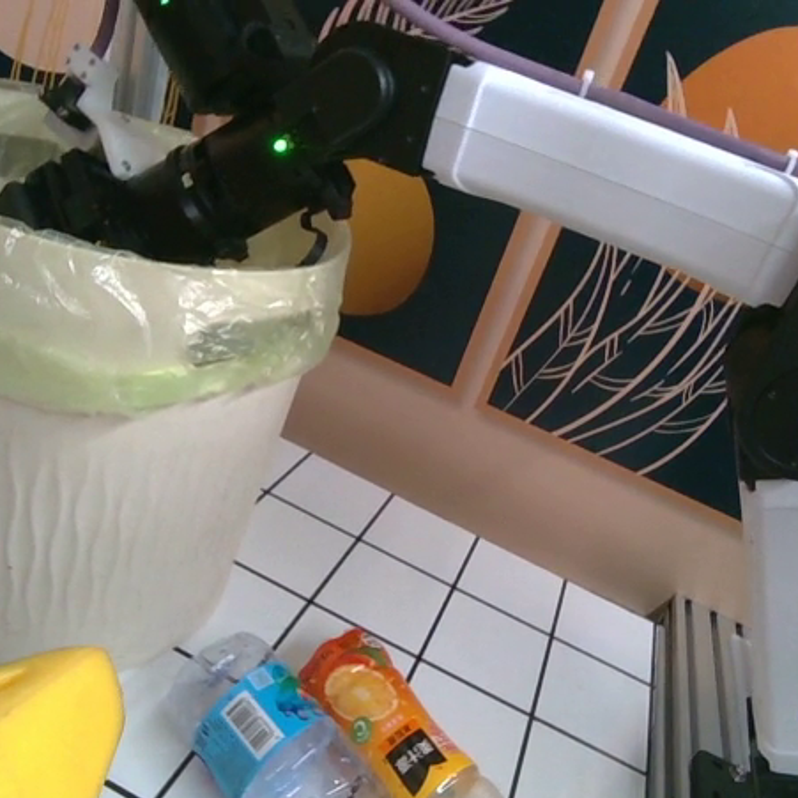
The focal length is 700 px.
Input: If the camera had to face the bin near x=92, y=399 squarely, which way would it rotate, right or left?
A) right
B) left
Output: B
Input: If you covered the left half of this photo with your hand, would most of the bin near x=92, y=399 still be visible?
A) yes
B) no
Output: B
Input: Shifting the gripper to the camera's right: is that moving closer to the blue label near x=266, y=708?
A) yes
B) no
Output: B
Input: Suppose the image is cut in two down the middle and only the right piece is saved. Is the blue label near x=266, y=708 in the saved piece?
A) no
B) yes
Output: A
